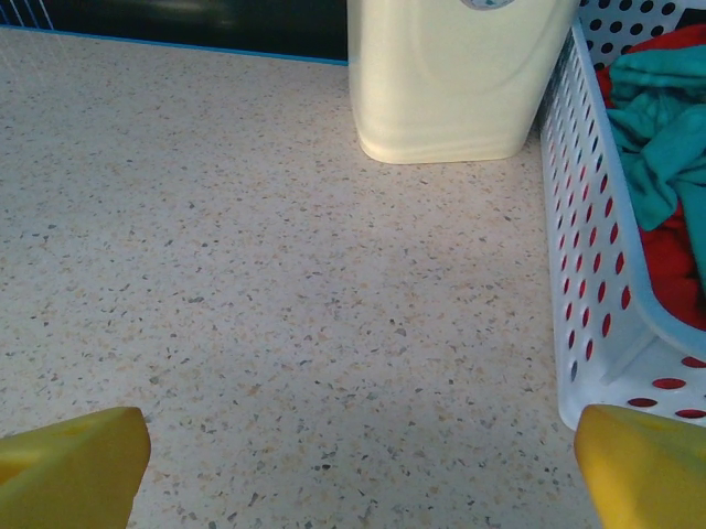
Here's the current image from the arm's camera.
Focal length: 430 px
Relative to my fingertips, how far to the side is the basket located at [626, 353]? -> It comes to 7.9cm right.
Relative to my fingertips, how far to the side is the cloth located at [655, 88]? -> It comes to 17.6cm right.
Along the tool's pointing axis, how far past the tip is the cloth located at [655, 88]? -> 20.7cm from the fingertips.
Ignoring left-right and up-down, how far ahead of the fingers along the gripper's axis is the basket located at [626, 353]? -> Estimated 3.5cm.
